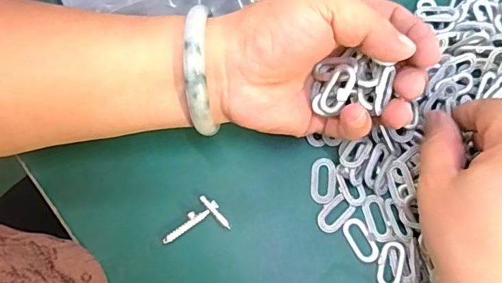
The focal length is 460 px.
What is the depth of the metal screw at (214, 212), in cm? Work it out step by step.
Edges: (202, 195), (230, 229)
Actual span ~ 2.6 cm
Span in the image = sqrt((230 - 202)**2 + (229 - 195)**2) = 44 px
Depth = focal length * actual span / span in the image = 460 * 2.6 / 44 = 27.2 cm
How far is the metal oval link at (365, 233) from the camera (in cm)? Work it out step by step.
Edges: (348, 220), (373, 261)
Actual span ~ 2.8 cm
Span in the image = sqrt((373 - 348)**2 + (261 - 220)**2) = 48 px
Depth = focal length * actual span / span in the image = 460 * 2.8 / 48 = 26.8 cm
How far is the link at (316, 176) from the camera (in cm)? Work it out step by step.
Edges: (324, 158), (322, 204)
Actual span ~ 2.8 cm
Span in the image = sqrt((324 - 322)**2 + (204 - 158)**2) = 46 px
Depth = focal length * actual span / span in the image = 460 * 2.8 / 46 = 28.0 cm
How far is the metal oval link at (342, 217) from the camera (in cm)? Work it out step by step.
Edges: (344, 199), (318, 225)
Actual span ~ 2.2 cm
Span in the image = sqrt((344 - 318)**2 + (225 - 199)**2) = 37 px
Depth = focal length * actual span / span in the image = 460 * 2.2 / 37 = 27.4 cm
